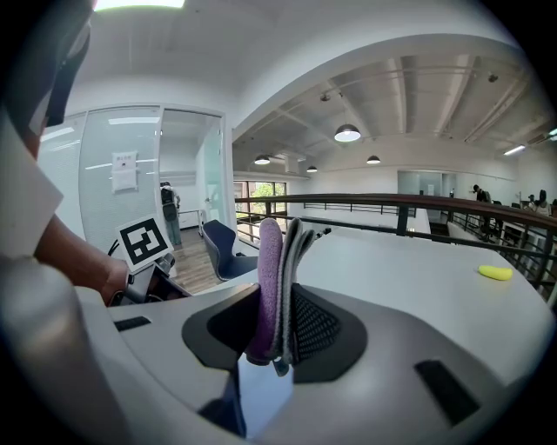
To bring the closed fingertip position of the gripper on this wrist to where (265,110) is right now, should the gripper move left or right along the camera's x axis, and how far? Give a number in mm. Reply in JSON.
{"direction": "left", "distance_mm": 175}

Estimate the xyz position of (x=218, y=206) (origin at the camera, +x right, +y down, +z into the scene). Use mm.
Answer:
(-1105, -241, 2243)

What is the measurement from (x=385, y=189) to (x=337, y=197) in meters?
5.824

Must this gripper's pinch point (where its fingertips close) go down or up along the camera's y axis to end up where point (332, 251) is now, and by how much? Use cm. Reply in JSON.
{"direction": "down", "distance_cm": 8.2}

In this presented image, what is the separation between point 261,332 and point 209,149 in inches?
112.93

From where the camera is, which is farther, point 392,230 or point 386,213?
point 386,213

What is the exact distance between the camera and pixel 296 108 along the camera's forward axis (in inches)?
124.32

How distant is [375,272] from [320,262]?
18.7 cm

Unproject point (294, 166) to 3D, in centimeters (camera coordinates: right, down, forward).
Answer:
(63.4, -220.8, 519.1)

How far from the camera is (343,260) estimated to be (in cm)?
44.7

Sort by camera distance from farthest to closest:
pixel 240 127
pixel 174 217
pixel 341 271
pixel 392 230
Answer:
pixel 174 217 → pixel 240 127 → pixel 392 230 → pixel 341 271

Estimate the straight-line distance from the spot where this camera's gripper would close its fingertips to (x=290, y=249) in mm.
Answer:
32

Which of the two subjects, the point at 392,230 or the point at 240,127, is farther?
the point at 240,127

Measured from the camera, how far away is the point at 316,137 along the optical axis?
5.010 metres

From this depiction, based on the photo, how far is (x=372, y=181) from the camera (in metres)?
5.176

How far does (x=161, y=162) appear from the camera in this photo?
9.873ft

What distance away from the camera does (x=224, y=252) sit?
1096 mm

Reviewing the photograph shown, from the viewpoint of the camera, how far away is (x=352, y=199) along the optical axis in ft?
2.915

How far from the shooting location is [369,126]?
12.434 ft

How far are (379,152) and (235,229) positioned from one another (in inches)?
251.70

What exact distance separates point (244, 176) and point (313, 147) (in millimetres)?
3651

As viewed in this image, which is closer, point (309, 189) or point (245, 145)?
point (245, 145)

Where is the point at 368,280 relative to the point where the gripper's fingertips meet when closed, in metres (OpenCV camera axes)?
(0.268, 0.124, 0.215)

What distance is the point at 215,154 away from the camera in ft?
6.632

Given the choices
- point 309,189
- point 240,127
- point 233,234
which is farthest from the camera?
point 309,189

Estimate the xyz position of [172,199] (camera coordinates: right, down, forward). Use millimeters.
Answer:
(-2599, -496, 2682)

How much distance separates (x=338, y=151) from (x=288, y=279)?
727.0 cm
